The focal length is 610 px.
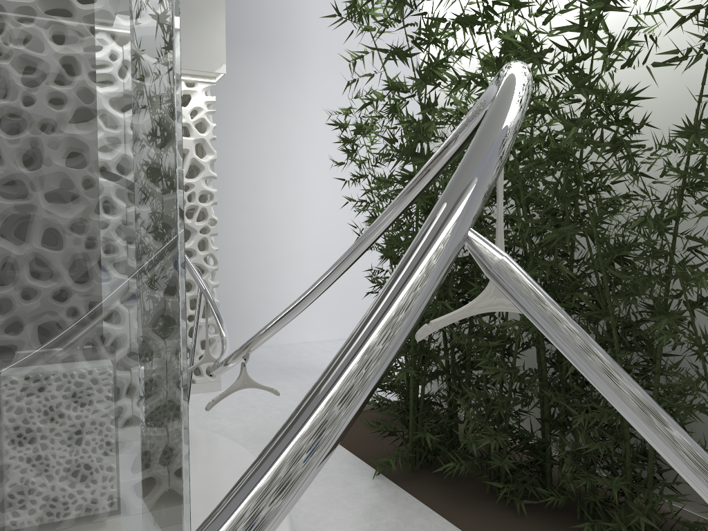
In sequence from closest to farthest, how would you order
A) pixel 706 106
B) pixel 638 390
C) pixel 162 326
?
pixel 638 390 < pixel 162 326 < pixel 706 106

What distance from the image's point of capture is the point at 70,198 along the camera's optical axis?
137 centimetres

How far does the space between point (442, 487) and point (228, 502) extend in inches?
143

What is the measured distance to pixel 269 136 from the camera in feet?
28.8

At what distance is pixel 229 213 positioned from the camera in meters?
8.55

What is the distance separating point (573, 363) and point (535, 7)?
4.34 metres

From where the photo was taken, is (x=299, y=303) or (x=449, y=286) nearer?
(x=299, y=303)

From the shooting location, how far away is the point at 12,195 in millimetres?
1321

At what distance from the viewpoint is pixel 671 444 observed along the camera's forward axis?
69 centimetres

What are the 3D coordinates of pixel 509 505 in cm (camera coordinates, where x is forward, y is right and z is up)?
(368, 94, -144)

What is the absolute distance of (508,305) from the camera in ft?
4.94

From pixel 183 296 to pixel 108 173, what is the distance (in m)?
0.33

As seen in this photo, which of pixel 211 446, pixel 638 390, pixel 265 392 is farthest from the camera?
pixel 265 392

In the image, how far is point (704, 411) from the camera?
293 cm

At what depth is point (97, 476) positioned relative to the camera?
4.66 ft

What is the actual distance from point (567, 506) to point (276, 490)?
3.57 m

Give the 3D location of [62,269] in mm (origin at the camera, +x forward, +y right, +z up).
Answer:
(1370, -651, -8)

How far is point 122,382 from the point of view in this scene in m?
1.44

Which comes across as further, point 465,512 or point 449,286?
point 449,286

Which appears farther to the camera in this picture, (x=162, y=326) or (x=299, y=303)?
(x=299, y=303)

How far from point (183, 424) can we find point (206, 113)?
16.8 ft

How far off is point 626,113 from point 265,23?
21.5 feet

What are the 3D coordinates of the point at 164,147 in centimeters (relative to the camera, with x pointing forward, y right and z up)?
(146, -45, 28)
